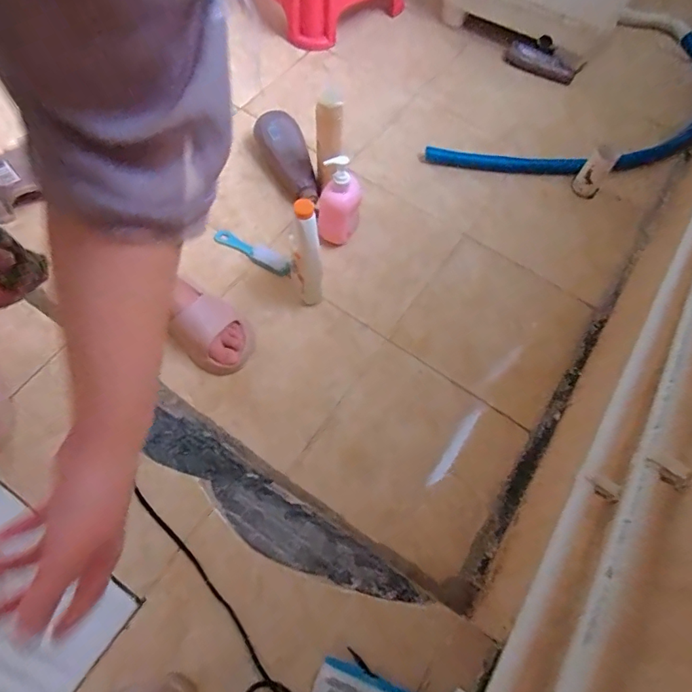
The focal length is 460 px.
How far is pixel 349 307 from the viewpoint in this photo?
853 mm

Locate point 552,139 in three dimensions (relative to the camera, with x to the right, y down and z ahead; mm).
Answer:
(488, -486, 1083)

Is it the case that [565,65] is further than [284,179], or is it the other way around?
[565,65]

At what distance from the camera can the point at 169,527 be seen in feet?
1.756

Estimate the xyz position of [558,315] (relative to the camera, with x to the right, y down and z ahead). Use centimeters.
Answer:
(40.4, -5.8, 87.1)

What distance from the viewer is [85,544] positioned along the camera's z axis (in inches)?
10.13

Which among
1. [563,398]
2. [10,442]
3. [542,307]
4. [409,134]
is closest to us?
[10,442]

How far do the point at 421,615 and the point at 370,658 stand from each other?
0.235 feet

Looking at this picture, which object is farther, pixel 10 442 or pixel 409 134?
pixel 409 134

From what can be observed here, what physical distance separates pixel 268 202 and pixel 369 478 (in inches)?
23.50

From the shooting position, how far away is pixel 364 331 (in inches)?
32.64

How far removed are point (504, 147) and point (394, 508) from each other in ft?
2.844

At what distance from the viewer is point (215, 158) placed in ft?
0.819

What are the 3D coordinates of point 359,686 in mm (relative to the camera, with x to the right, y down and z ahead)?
(14, 347, 467)

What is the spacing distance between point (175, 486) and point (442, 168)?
2.776ft

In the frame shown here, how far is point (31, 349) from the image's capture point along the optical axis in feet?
2.085

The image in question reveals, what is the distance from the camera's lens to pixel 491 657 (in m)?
0.497

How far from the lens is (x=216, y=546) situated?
1.749 ft

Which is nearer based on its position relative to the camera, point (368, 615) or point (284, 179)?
point (368, 615)

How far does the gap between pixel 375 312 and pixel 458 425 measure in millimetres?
249

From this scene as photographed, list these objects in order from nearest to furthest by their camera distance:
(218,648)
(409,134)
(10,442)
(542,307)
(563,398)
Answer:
(218,648)
(10,442)
(563,398)
(542,307)
(409,134)

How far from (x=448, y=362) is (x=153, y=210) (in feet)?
2.097

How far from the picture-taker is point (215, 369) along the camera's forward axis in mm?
775
